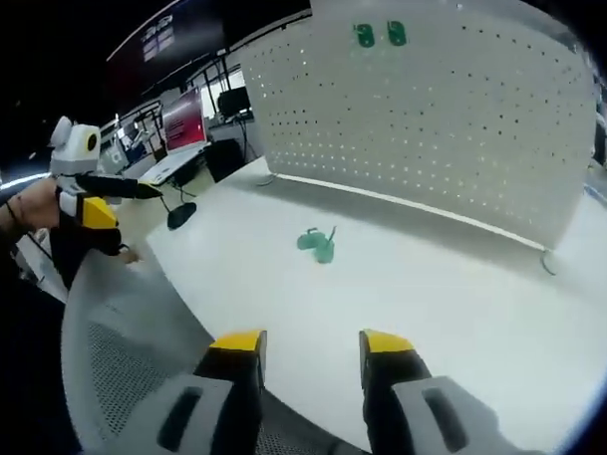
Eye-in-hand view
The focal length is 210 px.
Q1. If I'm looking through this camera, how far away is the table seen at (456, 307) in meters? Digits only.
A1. 0.197

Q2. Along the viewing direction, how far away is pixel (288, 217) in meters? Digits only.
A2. 0.413

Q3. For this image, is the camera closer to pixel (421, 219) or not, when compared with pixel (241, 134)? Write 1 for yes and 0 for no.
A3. 1

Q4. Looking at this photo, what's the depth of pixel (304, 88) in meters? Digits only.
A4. 0.348

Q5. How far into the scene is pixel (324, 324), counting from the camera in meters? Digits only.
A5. 0.230

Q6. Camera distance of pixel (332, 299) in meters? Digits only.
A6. 0.255

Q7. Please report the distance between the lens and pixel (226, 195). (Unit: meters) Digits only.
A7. 0.561

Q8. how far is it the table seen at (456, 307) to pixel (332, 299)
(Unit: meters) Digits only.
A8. 0.164

